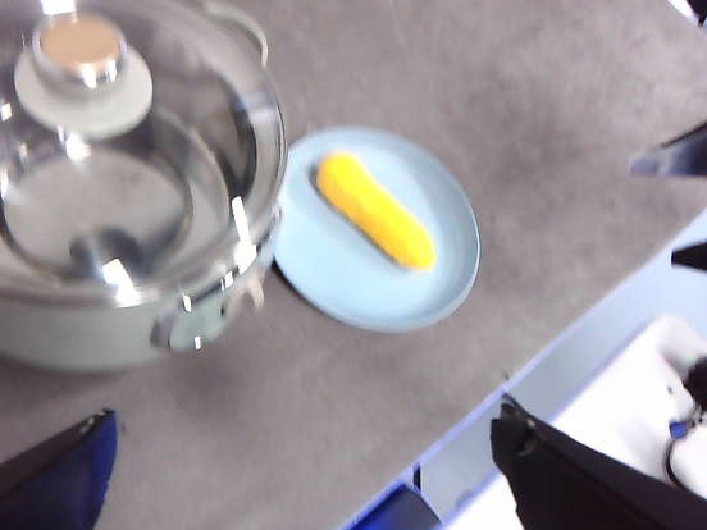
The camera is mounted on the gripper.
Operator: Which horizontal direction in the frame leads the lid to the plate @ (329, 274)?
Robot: Right
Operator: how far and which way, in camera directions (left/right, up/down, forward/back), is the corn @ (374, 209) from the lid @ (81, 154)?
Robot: Right by 9.1 inches, down by 1.2 inches, forward by 2.3 inches
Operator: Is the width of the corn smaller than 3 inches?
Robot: Yes
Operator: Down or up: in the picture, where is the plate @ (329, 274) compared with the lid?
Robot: Down
